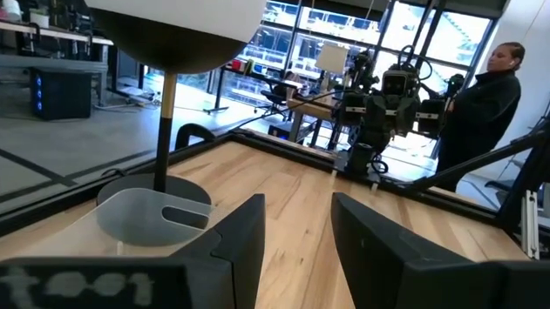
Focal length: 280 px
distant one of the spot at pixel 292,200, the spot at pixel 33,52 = The spot at pixel 33,52
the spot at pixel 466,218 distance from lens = 26.6 inches
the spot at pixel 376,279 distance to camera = 2.8 inches
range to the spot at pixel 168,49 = 10.9 inches
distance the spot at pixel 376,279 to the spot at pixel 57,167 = 103.7 inches
